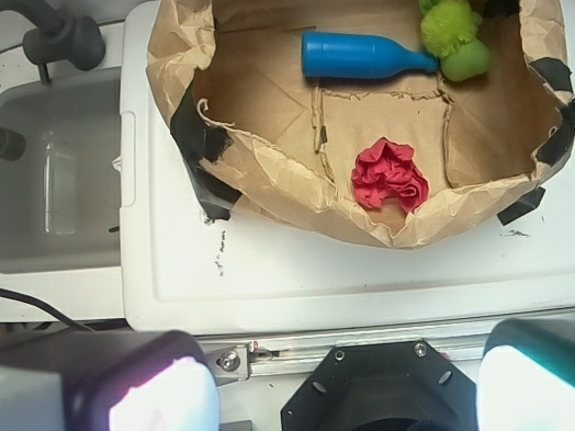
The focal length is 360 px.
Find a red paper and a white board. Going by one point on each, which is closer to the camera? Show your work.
Red paper: at (390, 174), depth: about 25.6 cm
White board: at (362, 276), depth: about 28.3 cm
Compare the depths: 25.6 < 28.3
Closer: red paper
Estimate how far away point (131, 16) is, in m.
0.306
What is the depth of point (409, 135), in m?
0.295
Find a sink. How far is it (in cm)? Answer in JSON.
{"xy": [56, 177], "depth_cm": 30.6}
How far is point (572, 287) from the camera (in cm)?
28.1
